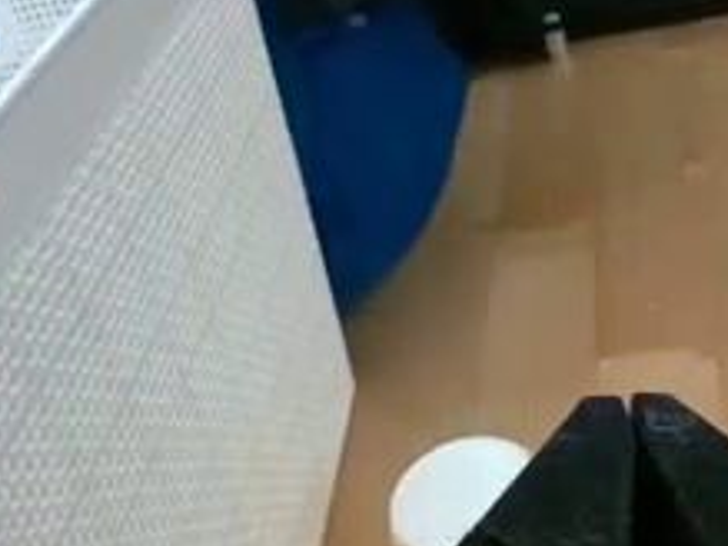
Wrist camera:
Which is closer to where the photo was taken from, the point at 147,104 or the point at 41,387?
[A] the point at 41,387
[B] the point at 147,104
[A] the point at 41,387
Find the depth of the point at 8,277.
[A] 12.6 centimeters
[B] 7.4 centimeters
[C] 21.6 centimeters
[C] 21.6 centimeters
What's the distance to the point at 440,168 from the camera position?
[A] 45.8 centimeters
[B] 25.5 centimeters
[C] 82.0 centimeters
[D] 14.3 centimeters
[A] 45.8 centimeters
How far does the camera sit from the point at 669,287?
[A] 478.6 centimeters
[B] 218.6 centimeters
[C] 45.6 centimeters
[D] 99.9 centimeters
[C] 45.6 centimeters
